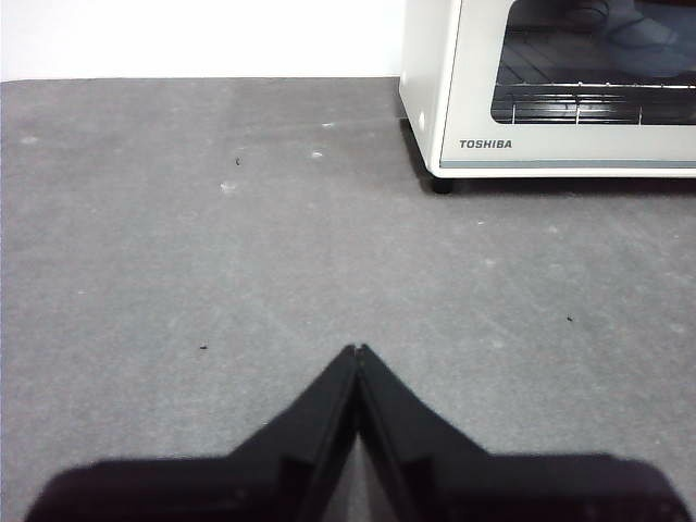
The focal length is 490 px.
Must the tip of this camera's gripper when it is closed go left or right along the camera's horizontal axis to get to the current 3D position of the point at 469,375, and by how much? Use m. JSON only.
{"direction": "right", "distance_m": 0.059}

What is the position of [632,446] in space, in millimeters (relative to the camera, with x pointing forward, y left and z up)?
(231, -129, -86)

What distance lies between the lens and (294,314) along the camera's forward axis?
0.297 metres

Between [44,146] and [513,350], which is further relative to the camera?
[44,146]

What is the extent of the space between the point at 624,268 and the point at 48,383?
0.360 metres

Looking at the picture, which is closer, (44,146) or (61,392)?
(61,392)

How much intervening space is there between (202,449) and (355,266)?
15.5cm

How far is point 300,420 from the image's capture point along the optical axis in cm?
9.0

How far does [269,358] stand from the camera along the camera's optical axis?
269mm

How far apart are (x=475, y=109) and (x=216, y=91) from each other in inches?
14.74

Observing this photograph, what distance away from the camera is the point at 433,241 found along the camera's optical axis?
1.196 feet

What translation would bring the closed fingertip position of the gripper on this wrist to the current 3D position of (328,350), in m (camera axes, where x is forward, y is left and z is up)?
(0.151, 0.016, -0.020)

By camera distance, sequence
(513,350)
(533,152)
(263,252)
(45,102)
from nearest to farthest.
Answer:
1. (513,350)
2. (263,252)
3. (533,152)
4. (45,102)

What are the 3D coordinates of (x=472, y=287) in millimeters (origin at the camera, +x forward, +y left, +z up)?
(323, -76, -17)

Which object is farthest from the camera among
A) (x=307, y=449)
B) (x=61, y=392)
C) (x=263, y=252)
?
(x=263, y=252)

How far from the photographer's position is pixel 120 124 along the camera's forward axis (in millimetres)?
521

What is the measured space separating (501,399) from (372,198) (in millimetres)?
214

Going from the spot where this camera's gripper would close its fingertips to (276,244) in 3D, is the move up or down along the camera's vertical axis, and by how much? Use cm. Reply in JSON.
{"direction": "up", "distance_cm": 4.2}

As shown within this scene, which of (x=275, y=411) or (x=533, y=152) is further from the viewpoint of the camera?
(x=533, y=152)

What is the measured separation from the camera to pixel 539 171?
1.293 feet

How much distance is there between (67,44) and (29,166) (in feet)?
0.908

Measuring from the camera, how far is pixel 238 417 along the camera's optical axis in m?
0.238

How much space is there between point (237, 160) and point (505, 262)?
0.264 metres

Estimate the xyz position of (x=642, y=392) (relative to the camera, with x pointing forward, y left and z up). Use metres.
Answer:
(0.257, -0.148, -0.068)

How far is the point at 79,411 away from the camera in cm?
23.8

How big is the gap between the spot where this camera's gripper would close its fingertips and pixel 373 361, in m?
0.009

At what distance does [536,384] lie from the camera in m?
0.260
